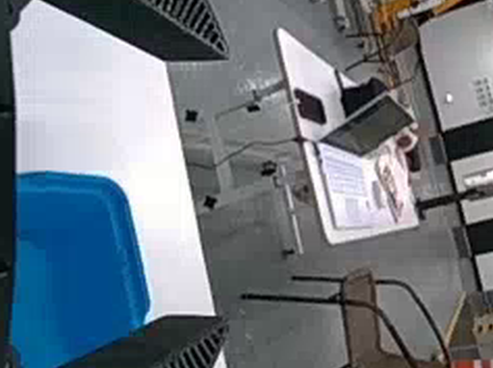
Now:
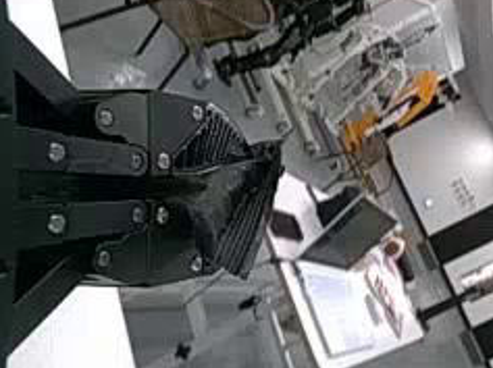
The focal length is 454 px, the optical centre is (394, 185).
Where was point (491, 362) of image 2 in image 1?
[477, 258]
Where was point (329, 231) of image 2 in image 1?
[351, 122]
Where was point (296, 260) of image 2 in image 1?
[317, 142]
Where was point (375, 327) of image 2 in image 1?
[377, 210]
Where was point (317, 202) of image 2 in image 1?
[342, 89]
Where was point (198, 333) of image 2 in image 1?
[224, 188]
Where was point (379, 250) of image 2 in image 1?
[392, 141]
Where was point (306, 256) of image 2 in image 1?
[327, 140]
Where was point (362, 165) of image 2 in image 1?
[390, 50]
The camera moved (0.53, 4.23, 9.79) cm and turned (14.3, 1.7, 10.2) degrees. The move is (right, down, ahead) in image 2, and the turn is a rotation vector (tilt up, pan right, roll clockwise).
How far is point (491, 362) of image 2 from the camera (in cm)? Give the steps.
In image 1: (477, 258)
Lens distortion: small
Without the rotation = (477, 258) rotated by (-14.3, -1.7, -10.2) degrees = (491, 364)
Parallax in y = 364 - 362 = 2 px, too small to triangulate
Depth by eye ≈ 916.9 cm
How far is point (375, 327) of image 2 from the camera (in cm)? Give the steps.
In image 1: (377, 210)
Lens distortion: small
Without the rotation = (377, 210) rotated by (-14.3, -1.7, -10.2) degrees = (378, 331)
Parallax in y = 331 - 327 = 4 px, too small to triangulate
Depth by eye ≈ 144.0 cm
